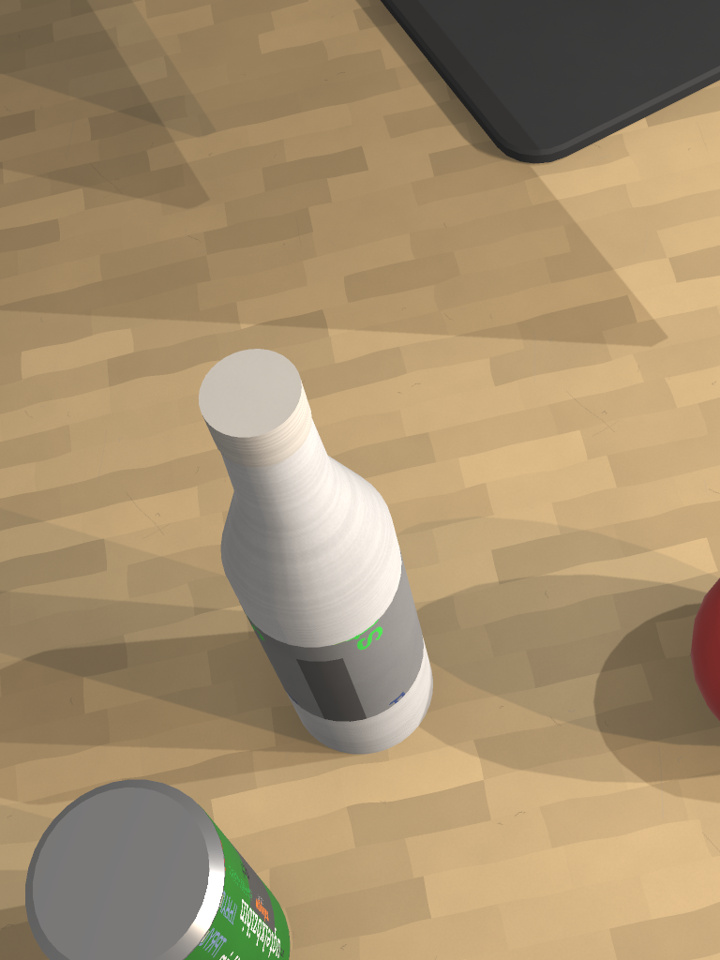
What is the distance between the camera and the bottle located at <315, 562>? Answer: Approx. 45.3 cm
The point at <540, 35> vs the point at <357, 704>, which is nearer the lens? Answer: The point at <357, 704>
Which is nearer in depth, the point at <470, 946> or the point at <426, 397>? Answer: The point at <470, 946>
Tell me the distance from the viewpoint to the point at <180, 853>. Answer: Approx. 45.3 cm
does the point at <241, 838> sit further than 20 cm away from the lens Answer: Yes
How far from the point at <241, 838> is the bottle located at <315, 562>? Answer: Approx. 17.7 cm
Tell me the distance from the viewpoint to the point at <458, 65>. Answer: Approx. 75.8 cm
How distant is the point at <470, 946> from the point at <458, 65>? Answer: Approx. 45.5 cm
